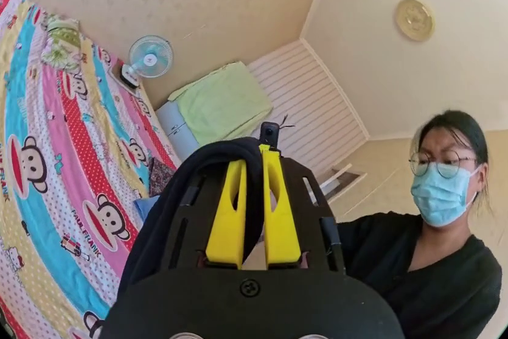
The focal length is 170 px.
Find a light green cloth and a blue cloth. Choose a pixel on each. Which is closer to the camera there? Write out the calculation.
Light green cloth: at (228, 103), depth ≈ 237.6 cm
Blue cloth: at (143, 206), depth ≈ 71.3 cm
Comparison: 71.3 < 237.6
Answer: blue cloth
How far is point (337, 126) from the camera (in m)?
2.754
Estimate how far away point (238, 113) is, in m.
2.403
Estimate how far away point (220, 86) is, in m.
2.366
